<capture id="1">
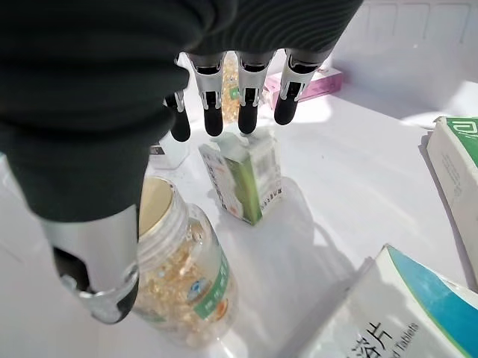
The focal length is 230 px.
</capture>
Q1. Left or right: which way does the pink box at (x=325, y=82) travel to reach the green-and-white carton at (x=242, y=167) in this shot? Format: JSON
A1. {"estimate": "left"}

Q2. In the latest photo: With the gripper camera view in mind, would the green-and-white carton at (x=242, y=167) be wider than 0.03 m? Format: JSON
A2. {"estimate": true}

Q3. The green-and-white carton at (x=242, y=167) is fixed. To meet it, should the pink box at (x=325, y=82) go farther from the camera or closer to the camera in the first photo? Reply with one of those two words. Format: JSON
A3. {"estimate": "closer"}

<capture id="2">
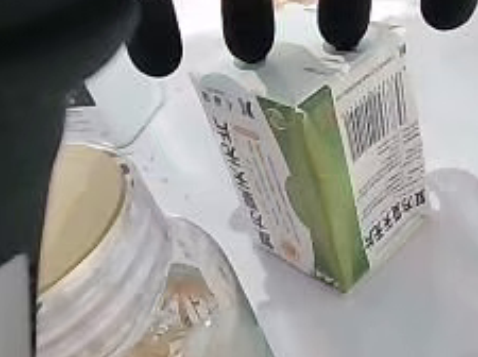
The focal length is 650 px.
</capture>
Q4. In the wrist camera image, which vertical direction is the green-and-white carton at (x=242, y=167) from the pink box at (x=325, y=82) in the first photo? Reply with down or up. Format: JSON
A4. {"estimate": "down"}

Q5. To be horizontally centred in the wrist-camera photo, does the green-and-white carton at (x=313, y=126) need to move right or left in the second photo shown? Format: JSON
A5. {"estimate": "left"}

